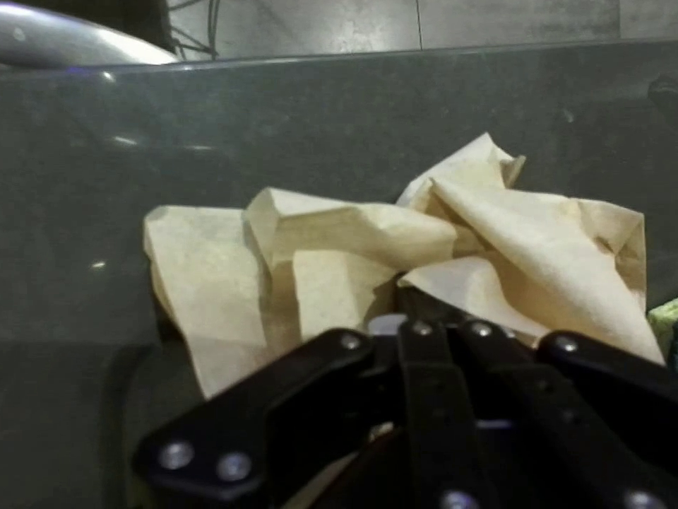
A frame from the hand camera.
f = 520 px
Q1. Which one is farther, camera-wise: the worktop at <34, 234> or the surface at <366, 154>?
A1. the surface at <366, 154>

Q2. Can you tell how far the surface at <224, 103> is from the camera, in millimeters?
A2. 158 mm

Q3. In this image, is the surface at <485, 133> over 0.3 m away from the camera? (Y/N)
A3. N

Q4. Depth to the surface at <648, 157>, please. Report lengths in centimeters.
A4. 23.1 cm

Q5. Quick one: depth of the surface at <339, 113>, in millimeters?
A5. 173 mm

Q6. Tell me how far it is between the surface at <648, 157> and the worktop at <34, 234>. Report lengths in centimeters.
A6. 24.1 cm

